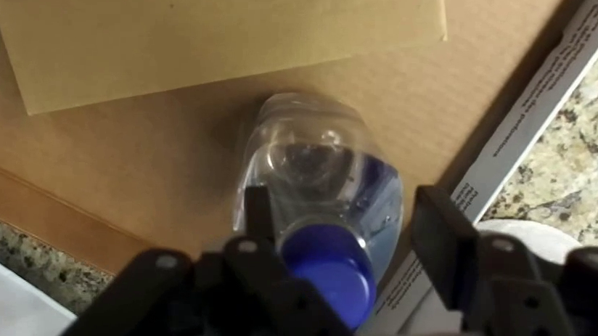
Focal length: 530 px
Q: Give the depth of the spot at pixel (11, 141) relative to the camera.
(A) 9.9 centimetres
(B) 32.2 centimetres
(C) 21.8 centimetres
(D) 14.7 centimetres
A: (B)
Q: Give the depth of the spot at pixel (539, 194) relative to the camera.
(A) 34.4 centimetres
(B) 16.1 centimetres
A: (A)
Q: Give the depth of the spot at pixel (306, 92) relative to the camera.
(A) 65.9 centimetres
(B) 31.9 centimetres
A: (B)
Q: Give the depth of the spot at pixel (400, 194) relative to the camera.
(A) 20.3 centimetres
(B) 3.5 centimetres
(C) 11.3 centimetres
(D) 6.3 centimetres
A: (A)
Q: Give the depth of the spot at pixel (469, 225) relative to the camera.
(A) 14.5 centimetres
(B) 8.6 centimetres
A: (A)
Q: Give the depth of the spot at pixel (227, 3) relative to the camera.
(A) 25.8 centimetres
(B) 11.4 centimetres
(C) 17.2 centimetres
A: (A)
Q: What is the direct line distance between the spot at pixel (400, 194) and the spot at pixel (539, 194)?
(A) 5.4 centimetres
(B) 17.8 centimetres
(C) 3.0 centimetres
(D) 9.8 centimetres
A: (B)
